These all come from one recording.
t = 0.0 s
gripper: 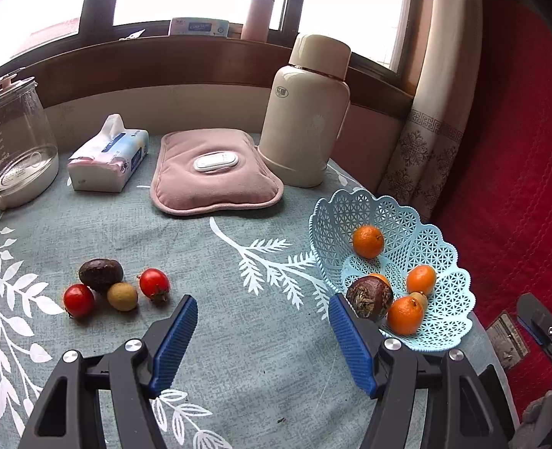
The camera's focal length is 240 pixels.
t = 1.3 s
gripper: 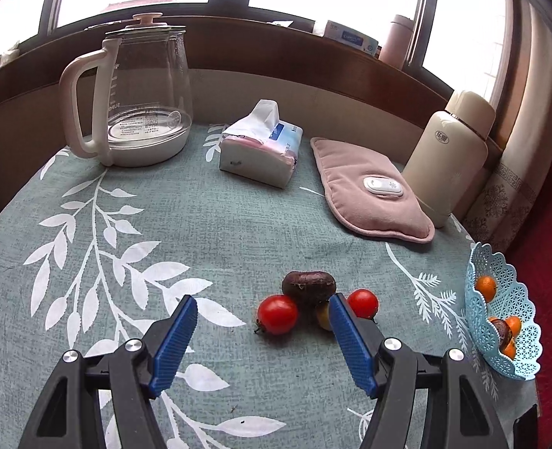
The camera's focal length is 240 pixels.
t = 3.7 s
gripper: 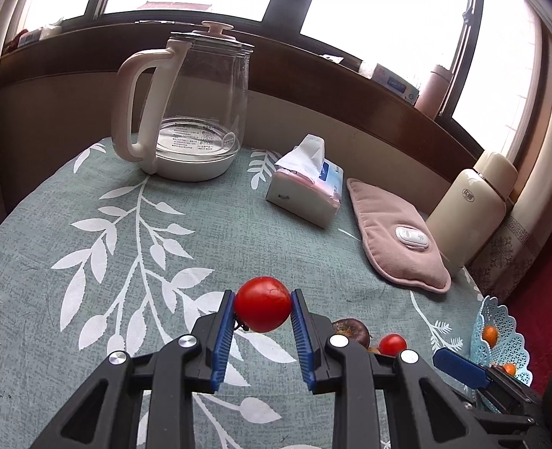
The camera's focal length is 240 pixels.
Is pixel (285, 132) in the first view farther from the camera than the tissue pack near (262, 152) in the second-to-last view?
yep
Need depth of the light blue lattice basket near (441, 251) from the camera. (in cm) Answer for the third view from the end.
25.9
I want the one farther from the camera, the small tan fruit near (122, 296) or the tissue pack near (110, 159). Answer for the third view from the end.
tissue pack
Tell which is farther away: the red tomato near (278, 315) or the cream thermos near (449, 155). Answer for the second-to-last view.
cream thermos
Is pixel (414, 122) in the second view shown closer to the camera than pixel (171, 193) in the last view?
nope
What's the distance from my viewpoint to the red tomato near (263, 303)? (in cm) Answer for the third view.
10.6
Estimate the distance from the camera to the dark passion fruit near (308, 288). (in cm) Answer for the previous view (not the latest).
15.8
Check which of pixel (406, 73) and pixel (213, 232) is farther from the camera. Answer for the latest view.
pixel (406, 73)
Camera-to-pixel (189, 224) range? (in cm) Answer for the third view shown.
22.3
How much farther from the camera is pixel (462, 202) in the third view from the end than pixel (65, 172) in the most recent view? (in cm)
57.4
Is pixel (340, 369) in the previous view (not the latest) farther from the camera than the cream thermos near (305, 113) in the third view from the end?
nope
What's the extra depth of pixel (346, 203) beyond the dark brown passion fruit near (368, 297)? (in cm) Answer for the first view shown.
11.0
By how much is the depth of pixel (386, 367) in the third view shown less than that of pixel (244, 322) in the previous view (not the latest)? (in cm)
9.2
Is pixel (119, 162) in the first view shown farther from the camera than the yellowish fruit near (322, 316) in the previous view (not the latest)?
yep
